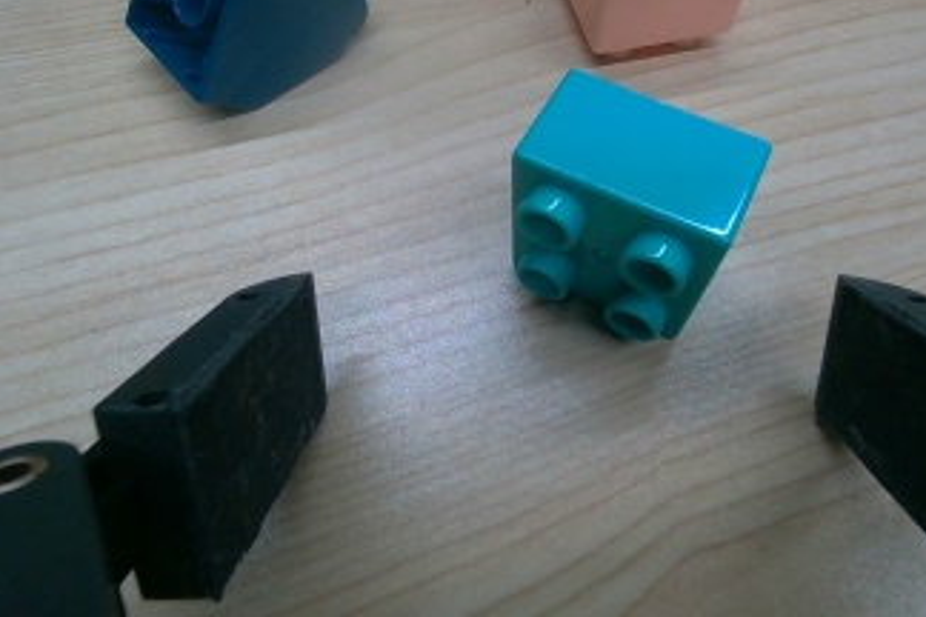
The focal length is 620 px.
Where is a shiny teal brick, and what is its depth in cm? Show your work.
Position in the image: (635, 175)
Endpoints: (514, 164), (725, 251)
Apparent size = √((725 - 514)² + (251 - 164)²) = 228 px
Physical size ≈ 3.1 cm
Distance = focal length × physical size / apparent size = 620 × 3.1 / 228 = 8.4 cm
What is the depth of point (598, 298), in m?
0.104
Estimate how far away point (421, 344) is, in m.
0.107
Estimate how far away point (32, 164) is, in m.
0.125
